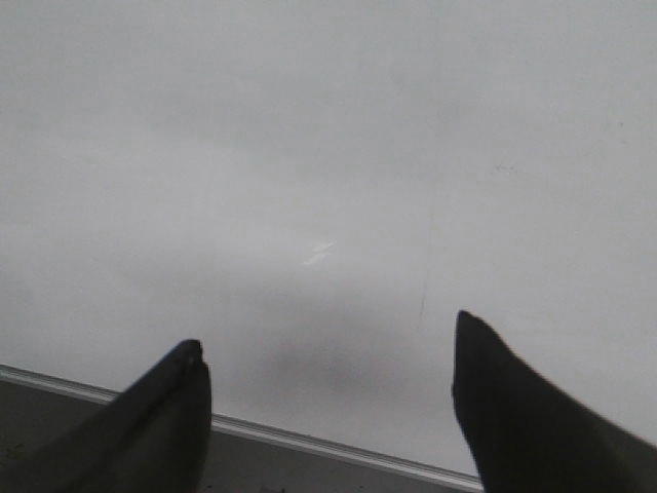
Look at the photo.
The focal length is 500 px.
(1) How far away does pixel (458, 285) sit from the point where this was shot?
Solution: 28.9 cm, roughly.
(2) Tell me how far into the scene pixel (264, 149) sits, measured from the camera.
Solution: About 26.5 cm.
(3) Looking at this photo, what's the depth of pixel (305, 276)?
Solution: I'd say 30.7 cm.
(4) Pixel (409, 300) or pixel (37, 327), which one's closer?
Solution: The nearer one is pixel (409, 300).
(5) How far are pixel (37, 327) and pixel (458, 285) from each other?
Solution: About 30.8 cm, straight-line.
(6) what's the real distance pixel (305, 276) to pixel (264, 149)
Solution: Close to 8.4 cm.
